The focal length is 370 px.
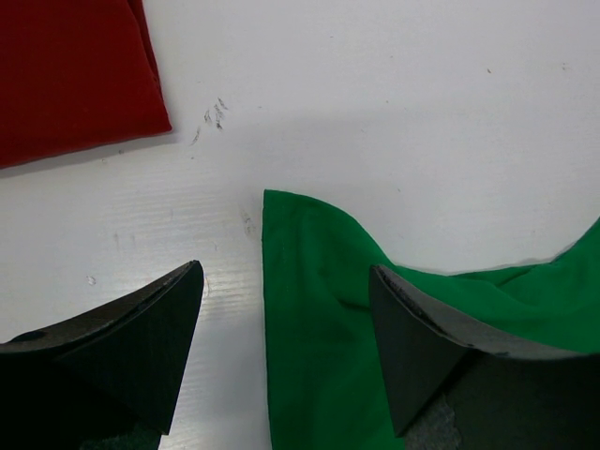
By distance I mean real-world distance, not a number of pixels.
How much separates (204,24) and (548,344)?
0.356 metres

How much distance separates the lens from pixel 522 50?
0.338 meters

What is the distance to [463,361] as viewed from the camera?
0.216ft

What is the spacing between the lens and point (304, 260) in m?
0.245

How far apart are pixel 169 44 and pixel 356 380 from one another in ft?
0.917

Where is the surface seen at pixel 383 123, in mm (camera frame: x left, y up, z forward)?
(-69, 84, 295)

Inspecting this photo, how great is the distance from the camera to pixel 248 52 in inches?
11.42

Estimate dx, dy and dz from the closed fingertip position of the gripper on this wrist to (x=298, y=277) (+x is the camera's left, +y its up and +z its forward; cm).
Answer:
(-0.6, -1.5, 9.4)

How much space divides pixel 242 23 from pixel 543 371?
0.319 meters

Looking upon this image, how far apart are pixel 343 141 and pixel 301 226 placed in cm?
8.2

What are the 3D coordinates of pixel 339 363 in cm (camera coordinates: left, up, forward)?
(-2.7, -8.7, 23.5)

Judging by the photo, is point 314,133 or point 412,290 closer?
point 412,290

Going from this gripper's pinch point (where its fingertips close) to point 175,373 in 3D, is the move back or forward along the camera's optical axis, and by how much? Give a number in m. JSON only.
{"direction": "back", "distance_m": 0.029}

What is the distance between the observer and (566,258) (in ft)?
0.934

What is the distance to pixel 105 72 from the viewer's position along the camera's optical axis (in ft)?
0.761

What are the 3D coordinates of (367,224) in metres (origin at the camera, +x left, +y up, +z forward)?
(-0.051, 0.002, 0.272)

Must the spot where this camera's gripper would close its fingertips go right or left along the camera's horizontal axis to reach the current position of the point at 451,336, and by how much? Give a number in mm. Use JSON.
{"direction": "right", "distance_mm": 38}

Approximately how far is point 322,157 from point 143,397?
21.6 cm

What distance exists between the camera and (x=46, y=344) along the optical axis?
0.067 m

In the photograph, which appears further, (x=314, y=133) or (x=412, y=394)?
(x=314, y=133)

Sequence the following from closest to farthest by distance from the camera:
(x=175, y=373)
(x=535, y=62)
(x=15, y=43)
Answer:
(x=175, y=373) < (x=15, y=43) < (x=535, y=62)

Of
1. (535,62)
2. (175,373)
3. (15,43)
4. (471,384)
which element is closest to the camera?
(471,384)

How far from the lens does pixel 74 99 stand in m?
0.225

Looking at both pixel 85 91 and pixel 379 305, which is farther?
pixel 85 91

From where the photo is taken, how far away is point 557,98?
13.02 inches

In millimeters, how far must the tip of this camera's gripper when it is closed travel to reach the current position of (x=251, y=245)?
108

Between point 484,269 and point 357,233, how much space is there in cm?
10.9
